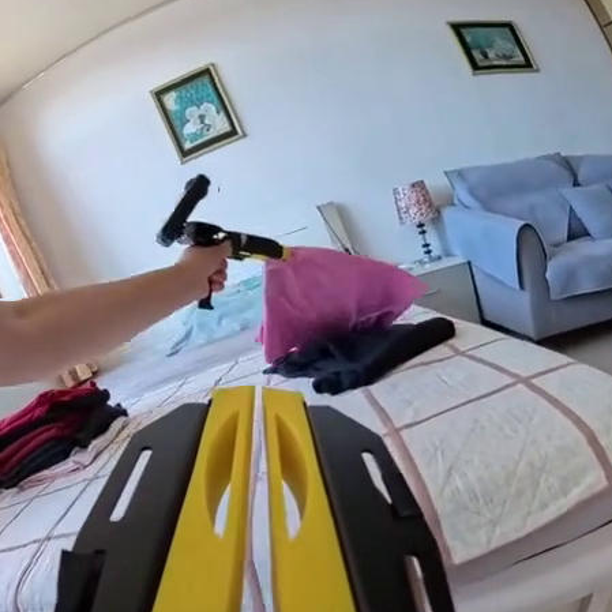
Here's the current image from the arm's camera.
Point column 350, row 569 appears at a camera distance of 6 cm.
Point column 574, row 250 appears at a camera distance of 186 cm.
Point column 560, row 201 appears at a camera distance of 235 cm.
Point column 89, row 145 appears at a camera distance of 254 cm.
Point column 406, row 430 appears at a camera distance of 44 cm.
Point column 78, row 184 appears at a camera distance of 256 cm.
